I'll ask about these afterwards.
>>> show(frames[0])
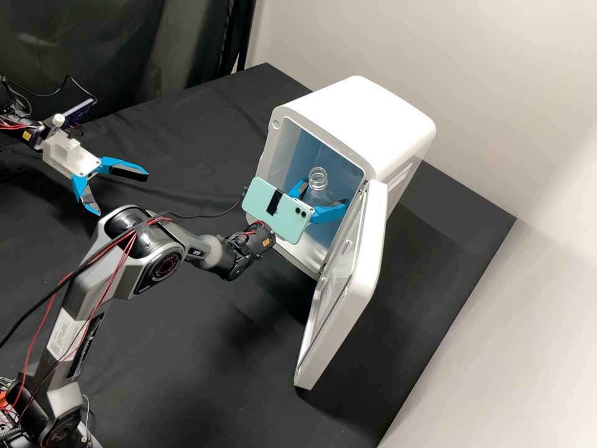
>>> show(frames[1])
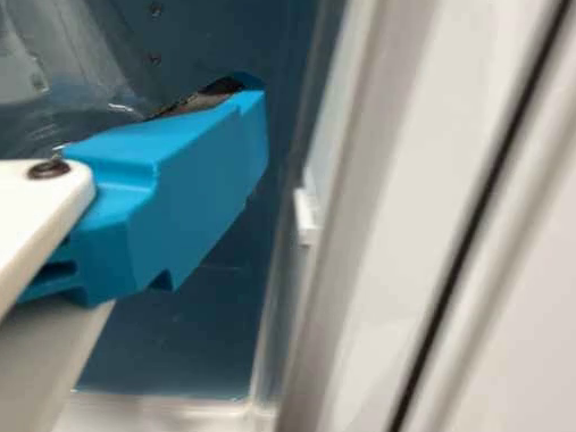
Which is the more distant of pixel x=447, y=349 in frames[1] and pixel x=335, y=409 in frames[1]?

pixel x=335, y=409 in frames[1]

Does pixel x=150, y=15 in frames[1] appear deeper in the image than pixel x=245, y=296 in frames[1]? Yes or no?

no

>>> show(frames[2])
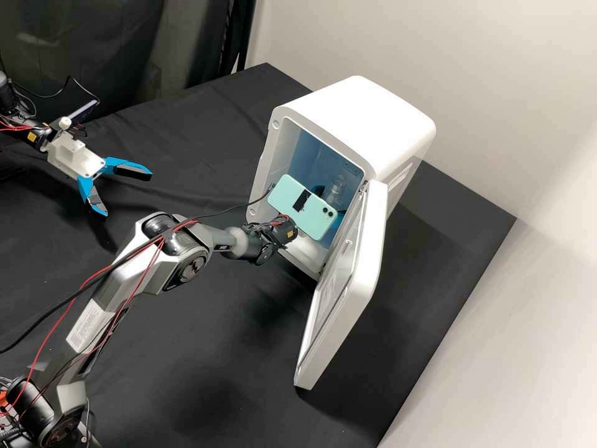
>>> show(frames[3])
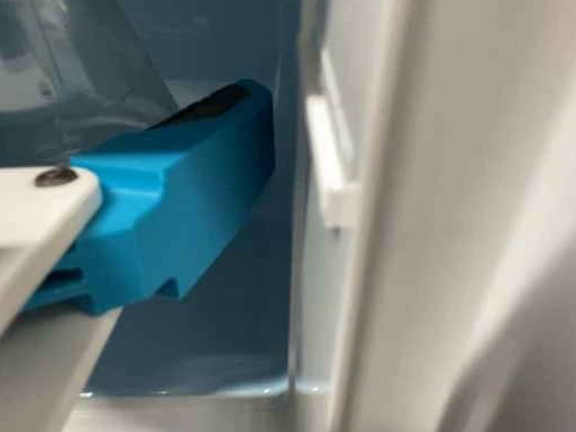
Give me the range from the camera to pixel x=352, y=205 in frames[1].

about 0.143 meters

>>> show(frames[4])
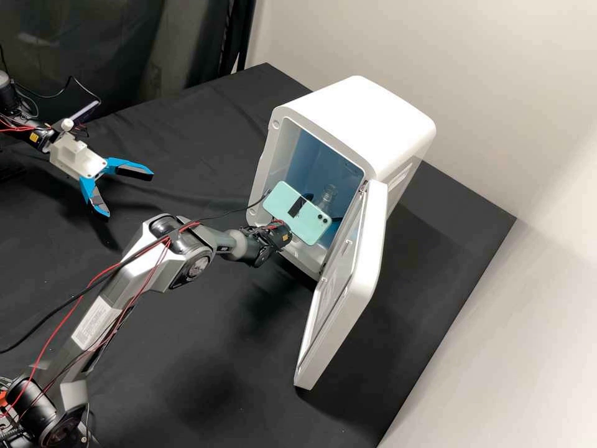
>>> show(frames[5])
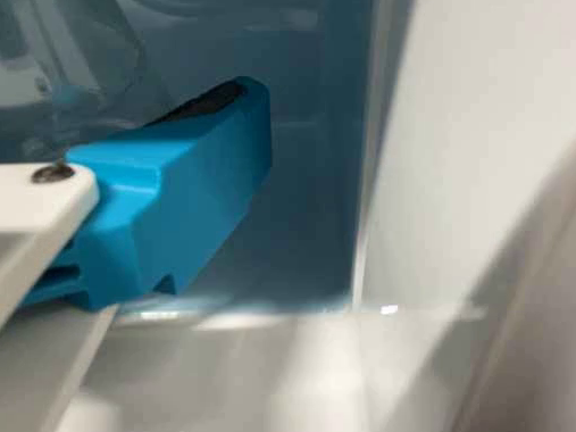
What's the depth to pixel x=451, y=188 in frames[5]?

about 0.075 meters

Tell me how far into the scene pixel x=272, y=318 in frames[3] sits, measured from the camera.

about 0.242 meters

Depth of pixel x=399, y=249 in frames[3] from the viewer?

about 0.064 meters

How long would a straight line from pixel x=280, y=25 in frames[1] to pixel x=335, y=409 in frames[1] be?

about 0.239 meters

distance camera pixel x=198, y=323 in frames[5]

about 0.194 meters

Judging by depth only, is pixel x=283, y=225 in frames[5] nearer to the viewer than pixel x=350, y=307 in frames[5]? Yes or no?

no

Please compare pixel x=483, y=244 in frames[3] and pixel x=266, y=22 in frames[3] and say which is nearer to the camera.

pixel x=483, y=244 in frames[3]

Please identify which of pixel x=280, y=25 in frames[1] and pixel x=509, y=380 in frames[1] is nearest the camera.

pixel x=509, y=380 in frames[1]

